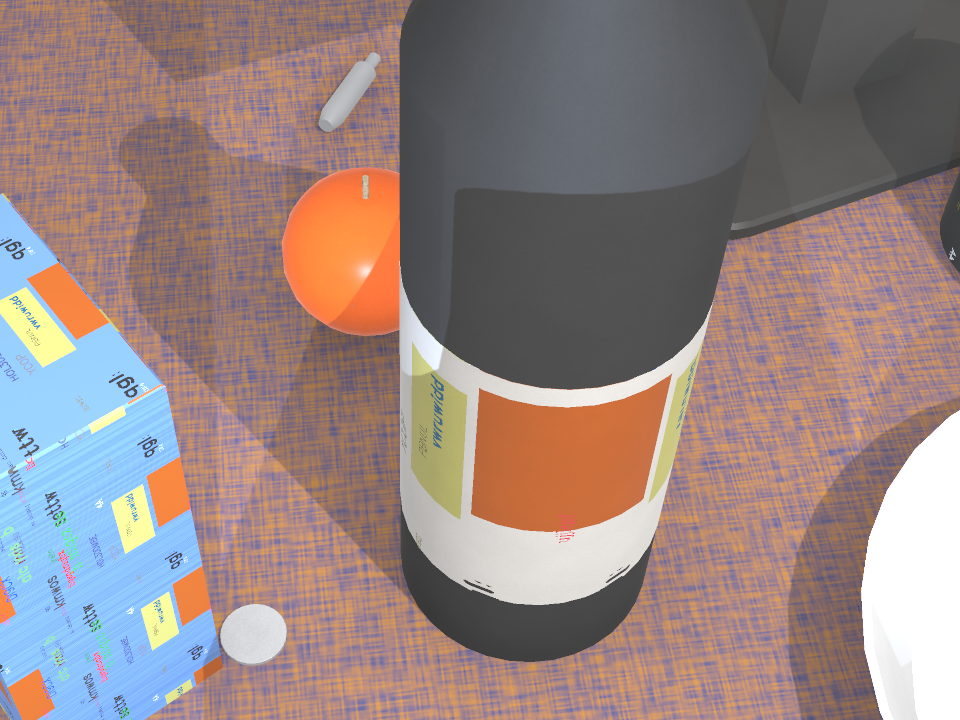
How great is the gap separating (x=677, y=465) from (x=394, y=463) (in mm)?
106

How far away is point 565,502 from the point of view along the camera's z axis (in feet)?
1.45

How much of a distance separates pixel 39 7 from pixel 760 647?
1.466 feet

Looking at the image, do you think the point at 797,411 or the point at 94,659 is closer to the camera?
the point at 94,659

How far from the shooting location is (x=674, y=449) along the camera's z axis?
465 millimetres

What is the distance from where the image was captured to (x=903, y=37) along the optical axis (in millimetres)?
679

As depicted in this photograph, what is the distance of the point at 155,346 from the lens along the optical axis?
1.959 feet

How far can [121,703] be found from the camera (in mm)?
483

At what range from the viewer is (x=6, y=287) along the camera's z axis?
1.332 feet

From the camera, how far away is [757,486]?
568 millimetres

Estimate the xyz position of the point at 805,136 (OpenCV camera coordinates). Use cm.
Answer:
(14.3, -9.8, 67.0)

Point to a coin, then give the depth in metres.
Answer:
[253,634], 0.520 metres

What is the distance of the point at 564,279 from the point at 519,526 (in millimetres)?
112

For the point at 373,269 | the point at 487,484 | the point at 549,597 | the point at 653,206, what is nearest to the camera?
the point at 653,206

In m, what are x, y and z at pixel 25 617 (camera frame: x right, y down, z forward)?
(-0.124, 0.070, 0.416)

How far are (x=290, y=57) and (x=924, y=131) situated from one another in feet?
0.95

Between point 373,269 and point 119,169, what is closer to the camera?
point 373,269

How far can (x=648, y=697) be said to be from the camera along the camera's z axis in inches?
20.22
